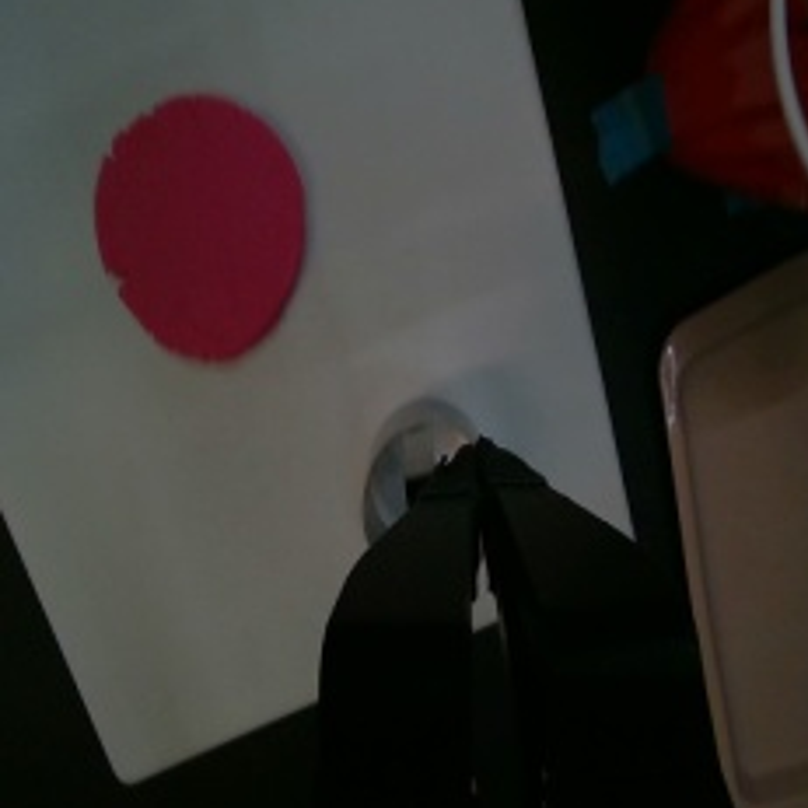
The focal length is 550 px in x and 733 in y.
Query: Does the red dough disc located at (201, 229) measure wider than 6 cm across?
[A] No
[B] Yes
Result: B
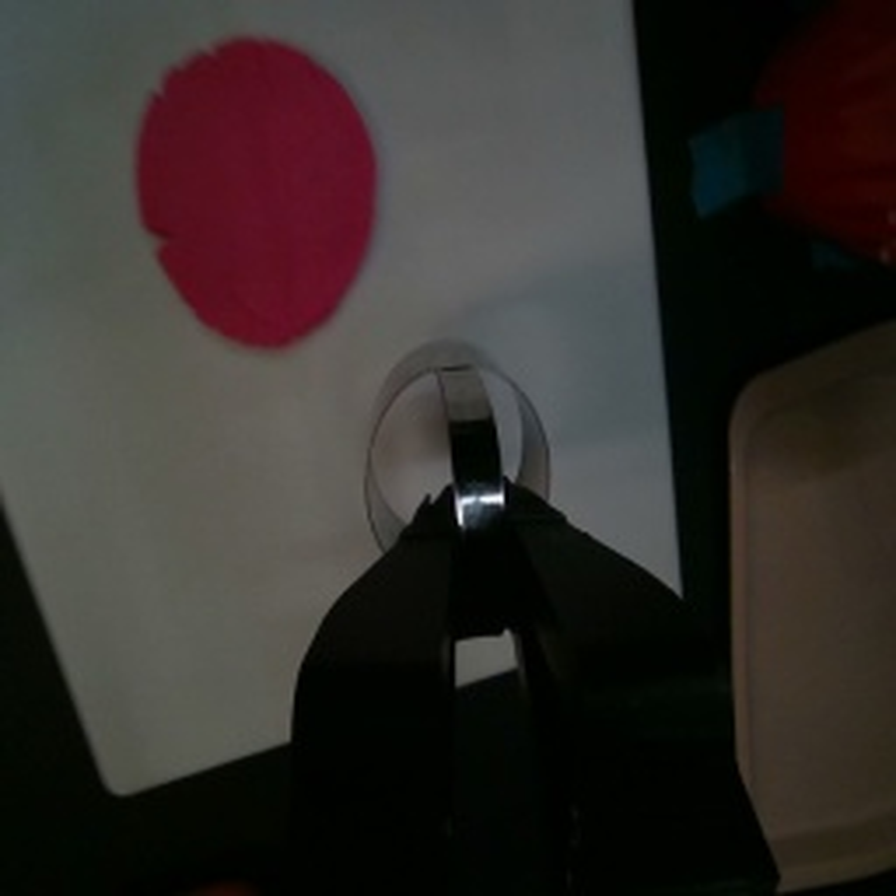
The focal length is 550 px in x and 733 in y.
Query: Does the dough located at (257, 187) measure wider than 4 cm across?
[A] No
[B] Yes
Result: B
